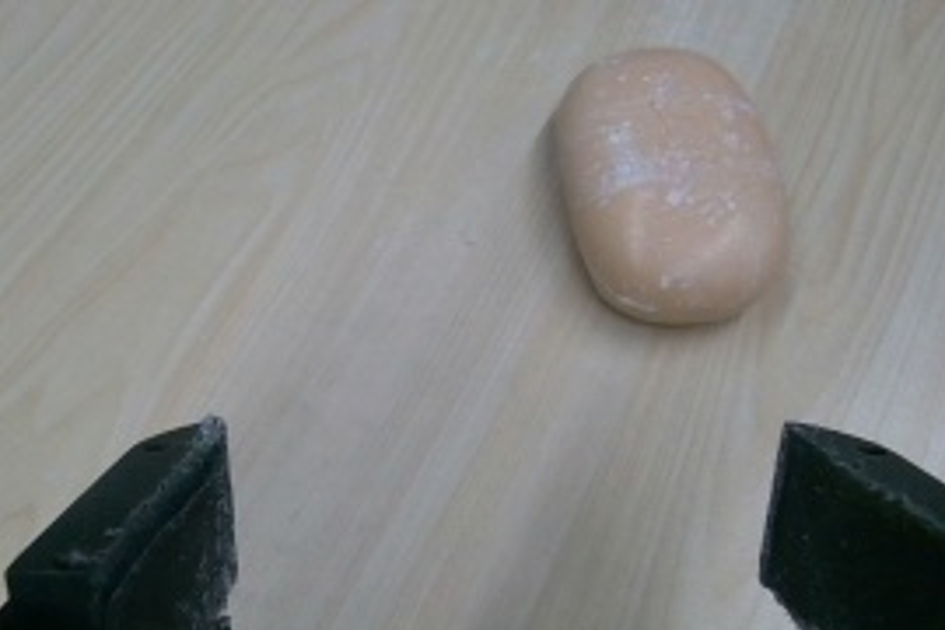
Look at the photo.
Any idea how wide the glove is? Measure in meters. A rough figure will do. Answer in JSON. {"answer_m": null}
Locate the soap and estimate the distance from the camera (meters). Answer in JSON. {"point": [666, 187], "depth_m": 0.19}
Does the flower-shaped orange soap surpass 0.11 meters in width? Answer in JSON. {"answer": null}
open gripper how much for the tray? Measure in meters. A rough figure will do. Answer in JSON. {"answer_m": null}
